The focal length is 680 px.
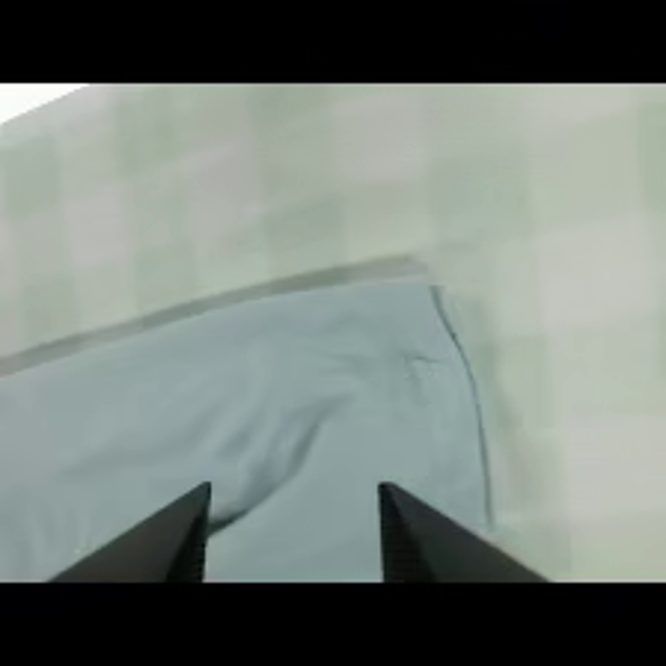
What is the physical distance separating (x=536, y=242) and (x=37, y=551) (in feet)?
1.087

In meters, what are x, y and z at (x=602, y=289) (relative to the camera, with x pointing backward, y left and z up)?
(-0.279, -0.128, 0.033)

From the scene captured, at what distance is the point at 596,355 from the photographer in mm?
280

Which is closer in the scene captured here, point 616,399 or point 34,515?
point 616,399

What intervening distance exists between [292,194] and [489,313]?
0.367 ft

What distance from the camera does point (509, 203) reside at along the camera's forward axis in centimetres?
29.3

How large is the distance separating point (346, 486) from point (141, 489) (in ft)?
0.402

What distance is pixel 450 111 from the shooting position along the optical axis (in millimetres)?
303

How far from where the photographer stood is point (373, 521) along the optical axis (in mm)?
322

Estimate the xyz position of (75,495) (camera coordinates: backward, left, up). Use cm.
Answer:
(-40.0, 12.5, -7.3)

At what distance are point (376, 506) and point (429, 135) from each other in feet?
0.565

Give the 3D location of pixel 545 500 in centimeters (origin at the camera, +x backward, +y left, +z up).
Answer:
(-28.9, -10.9, -5.6)

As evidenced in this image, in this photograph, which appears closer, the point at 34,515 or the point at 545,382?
the point at 545,382

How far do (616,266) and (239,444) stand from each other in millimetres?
192

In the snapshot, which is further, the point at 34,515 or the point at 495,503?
the point at 34,515

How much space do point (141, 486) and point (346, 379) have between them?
0.447ft

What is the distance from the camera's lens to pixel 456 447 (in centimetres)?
30.6

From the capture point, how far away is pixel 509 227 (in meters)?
0.293

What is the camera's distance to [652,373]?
0.272m

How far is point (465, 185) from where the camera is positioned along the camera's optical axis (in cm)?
30.0

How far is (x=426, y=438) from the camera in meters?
0.311
